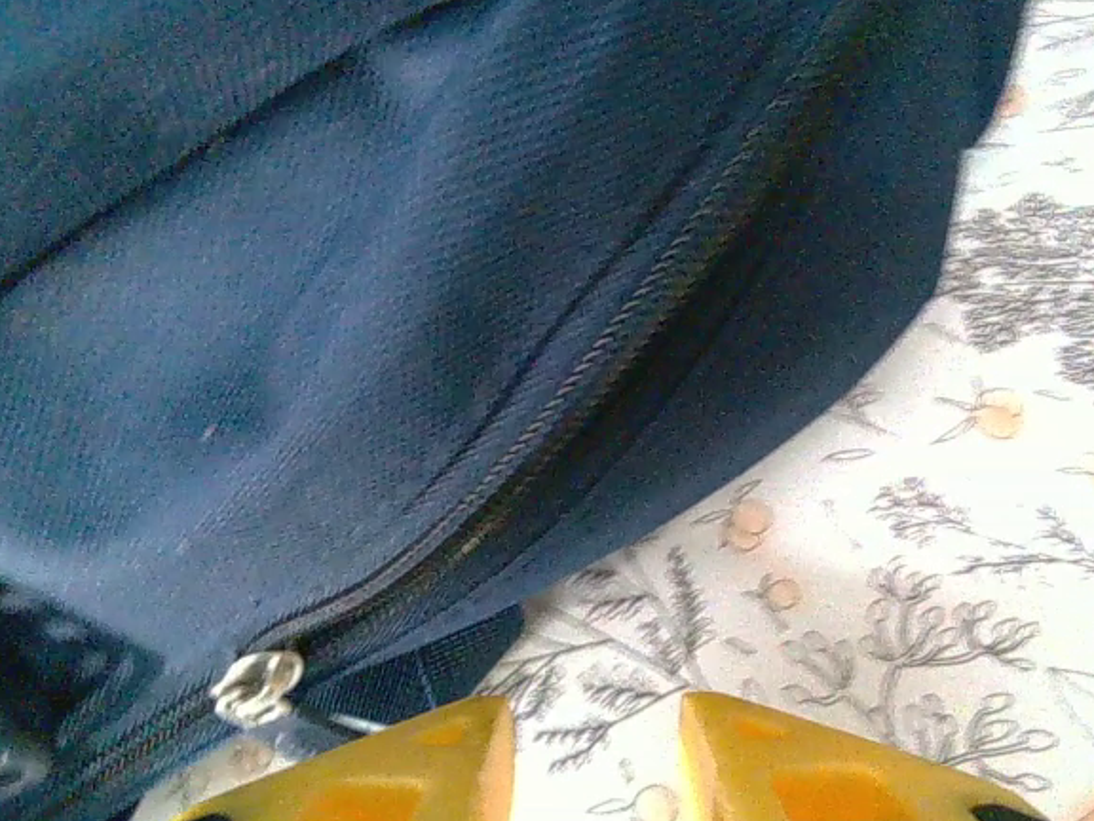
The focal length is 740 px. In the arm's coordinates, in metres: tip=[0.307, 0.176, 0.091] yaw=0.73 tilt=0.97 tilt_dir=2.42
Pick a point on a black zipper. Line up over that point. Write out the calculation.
Black zipper: pixel (337, 631)
Going straight down, the gripper lands at: (655, 786)
Offset right in the image ≈ -0.036 m
Offset up in the image ≈ 0.014 m
Image right, in the arm's axes = (cos(yaw), sin(yaw)) = (cos(0.73), sin(0.73)) = (0.745, 0.667)
Image up, in the arm's axes = (-sin(yaw), cos(yaw)) = (-0.667, 0.745)
Move = offset right × image right + offset up × image up = -0.036 × (0.745, 0.667) + 0.014 × (-0.667, 0.745) = (-0.036, -0.014) m
Target = tip + move = (0.307, 0.176) + (-0.036, -0.014) = (0.271, 0.162) m
Distance to move = √((-0.036)² + (-0.014)²) = 0.039 m
Lined up already (within 0.02 m)? 0.039 ≥ 0.02, so no
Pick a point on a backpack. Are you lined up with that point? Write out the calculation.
Backpack: pixel (593, 284)
Going straight down, the gripper lands at: (655, 786)
Offset right in the image ≈ 0.005 m (measured parallel to the ground, though from here the point appears left of the landing spot)
Offset up in the image ≈ 0.042 m
Image right, in the arm's axes = (cos(yaw), sin(yaw)) = (cos(0.73), sin(0.73)) = (0.745, 0.667)
Image up, in the arm's axes = (-sin(yaw), cos(yaw)) = (-0.667, 0.745)
Move = offset right × image right + offset up × image up = 0.005 × (0.745, 0.667) + 0.042 × (-0.667, 0.745) = (-0.024, 0.035) m
Target = tip + move = (0.307, 0.176) + (-0.024, 0.035) = (0.283, 0.211) m
Distance to move = √((-0.024)² + 0.035²) = 0.042 m
Lined up (within 0.02 m)? 0.042 ≥ 0.02, so no
